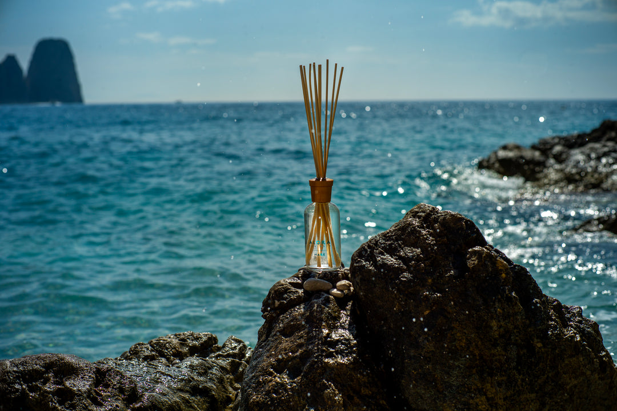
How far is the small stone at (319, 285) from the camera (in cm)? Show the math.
Edges: (303, 285), (332, 285)
Real size: about 15.5 cm
Size in pixels = 332 - 303 = 29 px
Focal length: about 470 px
Distance from the camera = focal length * real size / size in pixels = 470 * 15.5 / 29 = 251.2 cm
